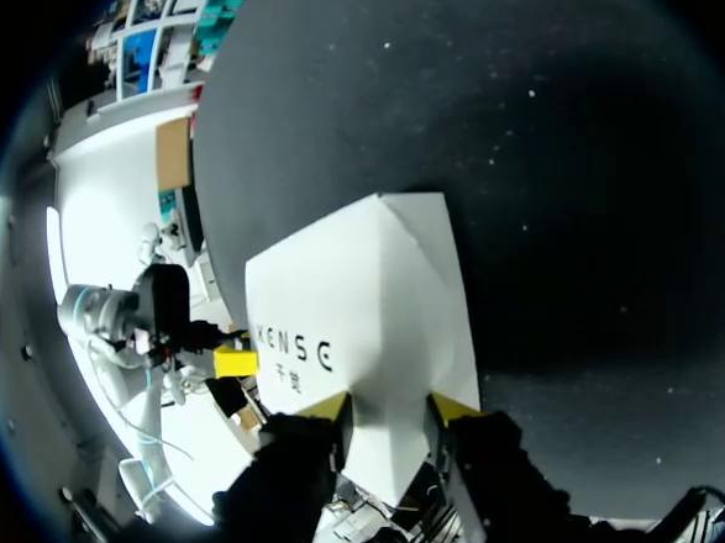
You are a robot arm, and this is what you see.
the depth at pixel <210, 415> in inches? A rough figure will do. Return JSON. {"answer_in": 98}
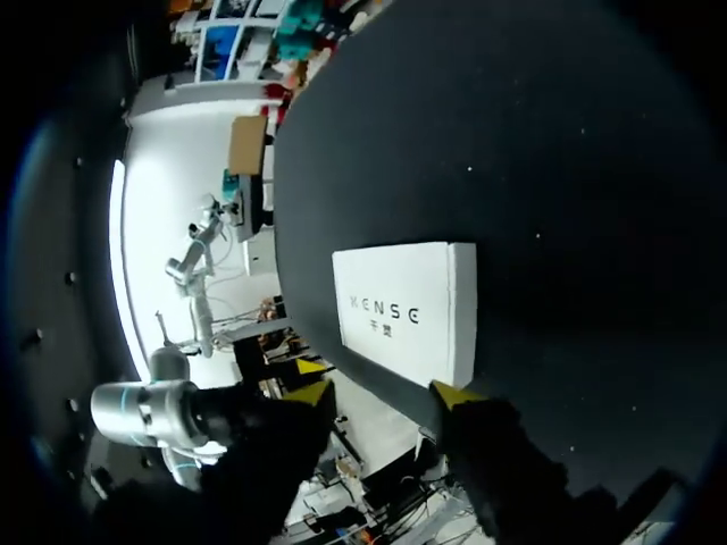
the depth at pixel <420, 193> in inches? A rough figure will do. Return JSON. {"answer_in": 9}
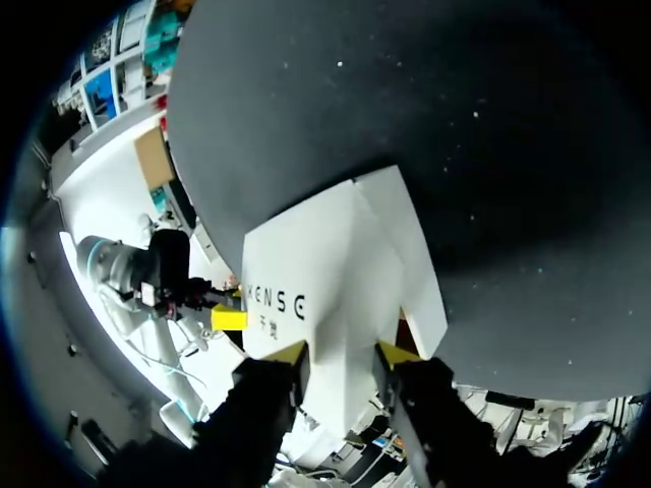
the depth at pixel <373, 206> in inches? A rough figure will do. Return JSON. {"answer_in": 4}
